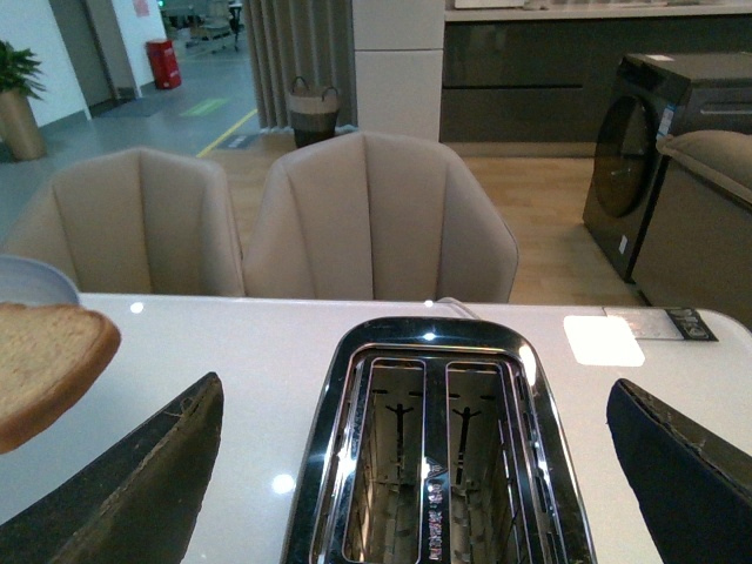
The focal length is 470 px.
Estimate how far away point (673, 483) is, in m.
0.080
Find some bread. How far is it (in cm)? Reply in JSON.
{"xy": [41, 358], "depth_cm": 23.7}
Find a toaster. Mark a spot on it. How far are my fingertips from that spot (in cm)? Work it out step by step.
Where the fingertips would meet: at (412, 391), depth ≈ 10.0 cm
Toaster: at (440, 447), depth ≈ 27.5 cm
Ahead = object depth − fingertip depth = 27.5 − 10.0 = 17.5 cm
Right of the fingertips ≈ 3.0 cm
Down from the fingertips ≈ 7.2 cm
Total distance = √(ahead² + right² + down²) = √(17.5² + 3.0² + 7.2²) = 19.2 cm
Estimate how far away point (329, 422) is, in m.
0.292
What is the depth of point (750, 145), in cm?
144.3
